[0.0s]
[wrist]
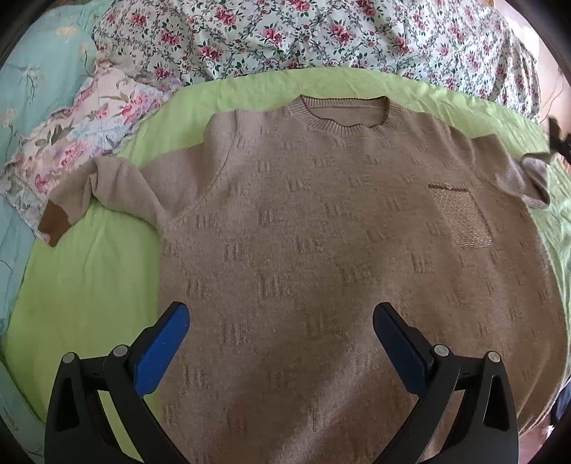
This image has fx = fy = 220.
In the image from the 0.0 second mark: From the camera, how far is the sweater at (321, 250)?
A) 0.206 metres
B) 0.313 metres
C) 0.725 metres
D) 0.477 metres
A) 0.206 metres
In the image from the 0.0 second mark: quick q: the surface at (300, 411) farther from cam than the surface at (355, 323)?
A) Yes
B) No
B) No
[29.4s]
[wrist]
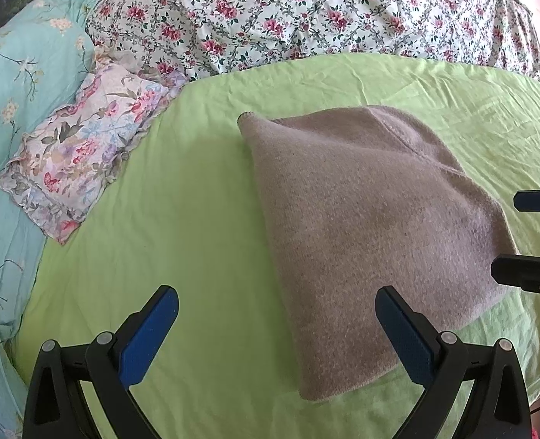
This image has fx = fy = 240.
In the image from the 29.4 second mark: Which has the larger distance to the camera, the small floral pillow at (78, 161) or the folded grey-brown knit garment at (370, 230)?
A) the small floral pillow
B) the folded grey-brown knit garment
A) the small floral pillow
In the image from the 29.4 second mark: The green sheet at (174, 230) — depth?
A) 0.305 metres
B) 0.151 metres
A) 0.305 metres
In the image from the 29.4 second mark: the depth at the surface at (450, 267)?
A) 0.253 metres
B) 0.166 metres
B) 0.166 metres
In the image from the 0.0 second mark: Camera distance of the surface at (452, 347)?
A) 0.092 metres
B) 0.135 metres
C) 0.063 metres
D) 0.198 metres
B) 0.135 metres
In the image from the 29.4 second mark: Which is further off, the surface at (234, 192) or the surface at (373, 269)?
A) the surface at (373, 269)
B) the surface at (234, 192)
B) the surface at (234, 192)
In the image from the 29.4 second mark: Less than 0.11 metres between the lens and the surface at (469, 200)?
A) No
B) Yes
A) No
